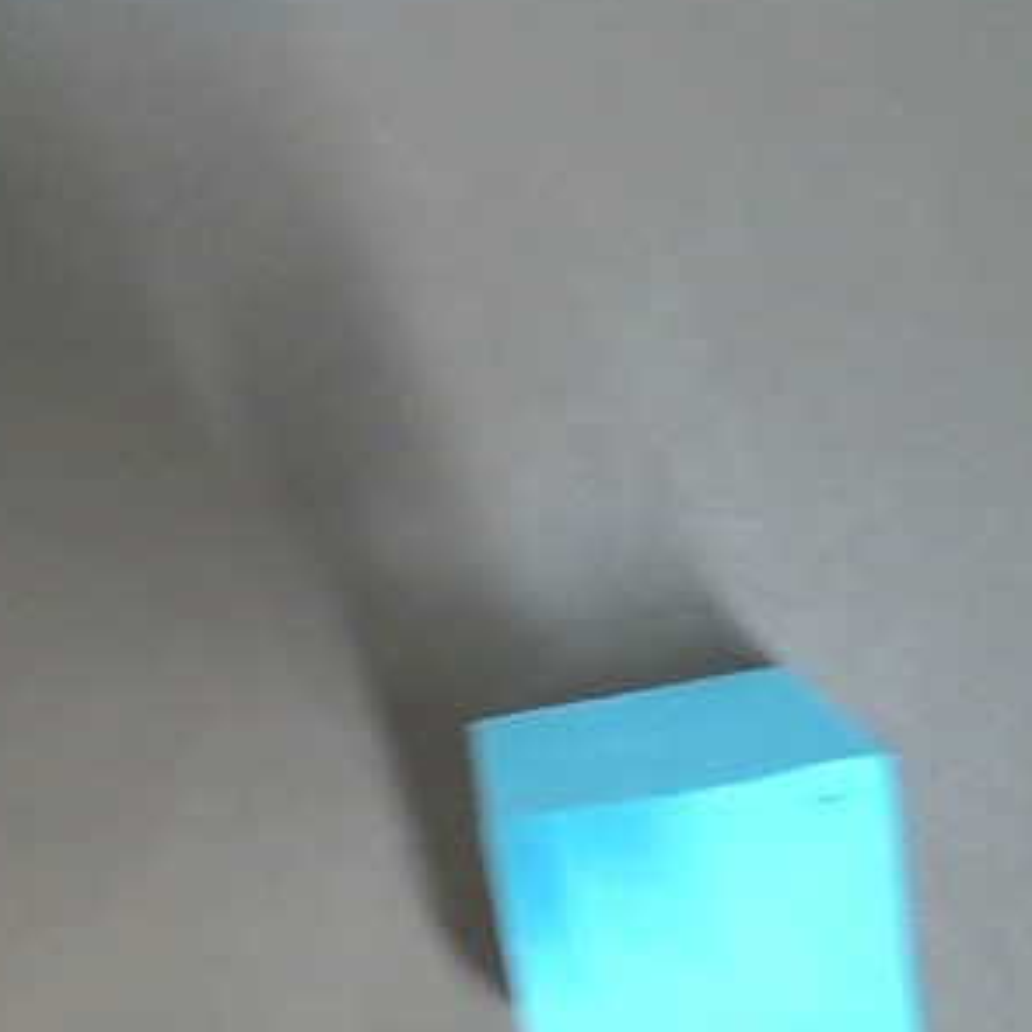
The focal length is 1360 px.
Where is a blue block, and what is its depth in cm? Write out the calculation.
Pixel: (690, 837)
Endpoints: (507, 957), (903, 887)
Span in the image = √((903 - 507)² + (957 - 887)²) = 402 px
Actual span ≈ 5.7 cm
Distance from the camera = focal length × actual span / span in the image = 1360 × 5.7 / 402 = 19.3 cm
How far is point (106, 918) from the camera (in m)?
0.258
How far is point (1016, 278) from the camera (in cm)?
23.6
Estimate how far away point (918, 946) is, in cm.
26.1
